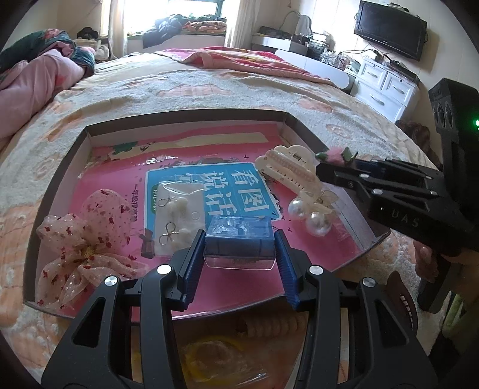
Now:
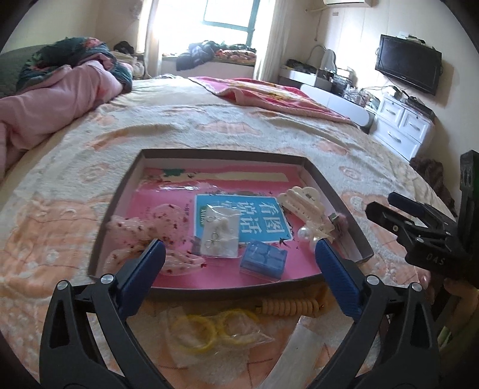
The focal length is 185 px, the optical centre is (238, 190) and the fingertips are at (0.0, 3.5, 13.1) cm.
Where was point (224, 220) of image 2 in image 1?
[182, 201]
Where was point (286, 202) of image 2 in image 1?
[268, 167]
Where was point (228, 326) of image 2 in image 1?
[202, 364]
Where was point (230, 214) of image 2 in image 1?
[189, 191]
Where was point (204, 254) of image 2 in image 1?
[159, 255]
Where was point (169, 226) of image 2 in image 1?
[104, 222]
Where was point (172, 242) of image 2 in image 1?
[110, 245]
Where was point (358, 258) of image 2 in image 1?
[371, 239]
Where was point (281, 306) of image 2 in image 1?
[275, 324]
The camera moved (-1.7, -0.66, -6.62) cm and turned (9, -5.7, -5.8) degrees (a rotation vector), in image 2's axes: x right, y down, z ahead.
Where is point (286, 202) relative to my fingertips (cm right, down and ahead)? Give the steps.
In image 1: (268, 167)
Lens distortion: small
Without the rotation = (268, 167) rotated by (-9, 5.7, 5.8) degrees = (288, 200)
Disparity in x = 288 - 286 = 2 px, too small to triangulate
Estimated depth ~ 25.6 cm
Right of the camera ~ 6.8 cm
Down from the camera ~ 1.6 cm
From the fingertips = (right, down, depth) - fingertips = (6.8, 1.6, 25.6) - (0.0, 3.5, 13.1) = (6.8, -1.9, 12.5) cm
Would the fingertips close on that exact spot? no
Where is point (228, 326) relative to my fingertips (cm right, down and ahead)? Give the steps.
In image 1: (202, 364)
Lens distortion: too large to triangulate
Estimated depth ~ 11.9 cm
Right of the camera ~ -0.8 cm
Down from the camera ~ 10.9 cm
From the fingertips = (right, down, depth) - fingertips = (-0.8, 10.9, 11.9) - (0.0, 3.5, 13.1) = (-0.8, 7.4, -1.2) cm
Would the fingertips close on that exact spot? no
